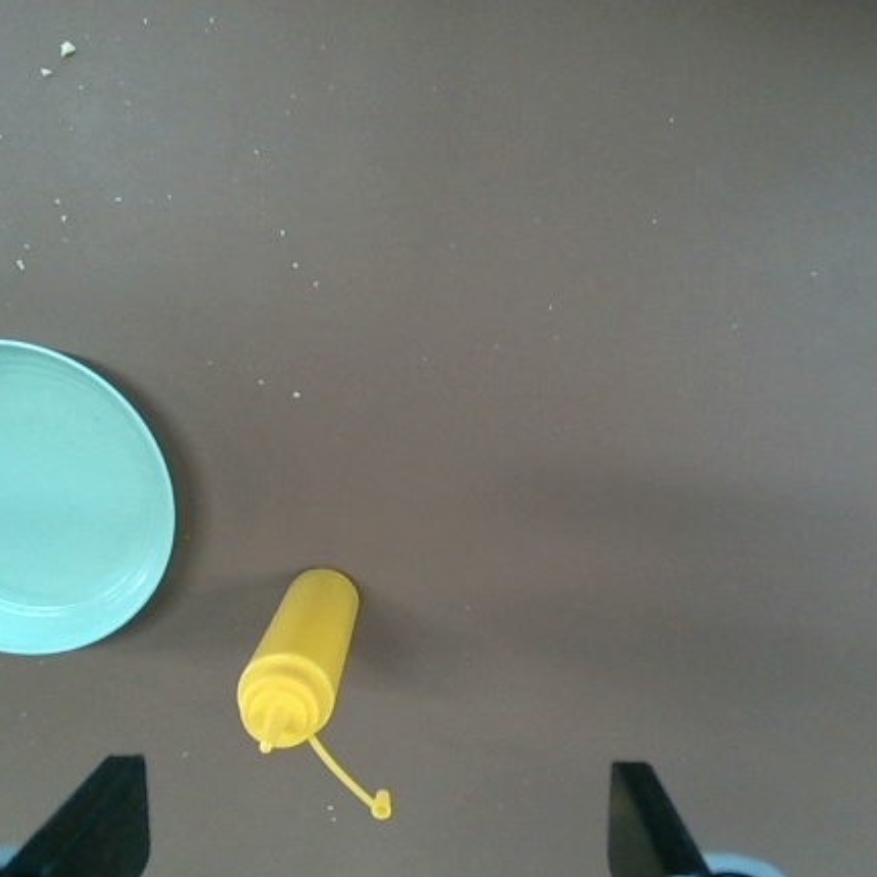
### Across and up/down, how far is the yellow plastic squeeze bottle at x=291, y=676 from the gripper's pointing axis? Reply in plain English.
Shift 5.7 cm to the left and 5.2 cm down.

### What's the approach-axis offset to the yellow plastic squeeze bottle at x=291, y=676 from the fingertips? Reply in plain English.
It's 20.7 cm.

